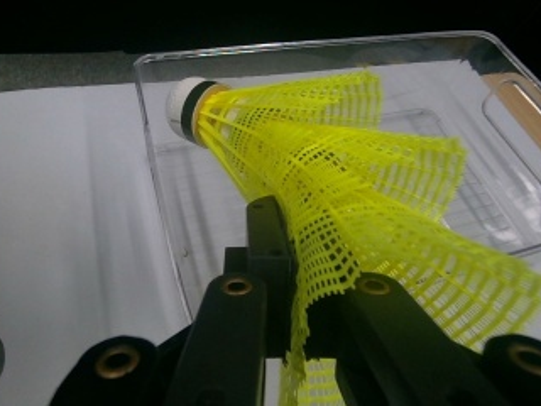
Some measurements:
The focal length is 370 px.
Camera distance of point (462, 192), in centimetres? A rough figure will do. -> 30 centimetres
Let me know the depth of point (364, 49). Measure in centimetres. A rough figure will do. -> 25 centimetres
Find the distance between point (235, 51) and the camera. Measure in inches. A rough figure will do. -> 8 inches
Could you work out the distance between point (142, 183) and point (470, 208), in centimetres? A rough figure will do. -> 24 centimetres
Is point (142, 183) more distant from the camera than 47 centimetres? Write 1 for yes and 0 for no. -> 0
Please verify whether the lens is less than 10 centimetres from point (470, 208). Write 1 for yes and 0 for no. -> 0
